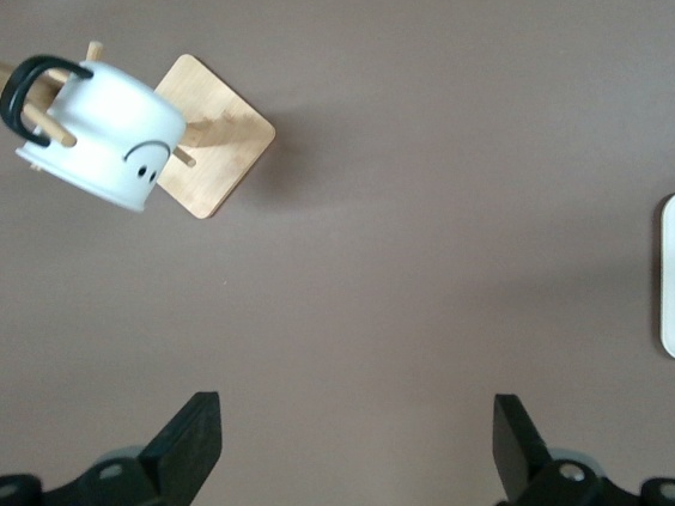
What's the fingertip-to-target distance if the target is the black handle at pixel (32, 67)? approx. 0.310 m
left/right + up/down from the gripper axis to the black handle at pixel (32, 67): left: 0.218 m; up: 0.163 m
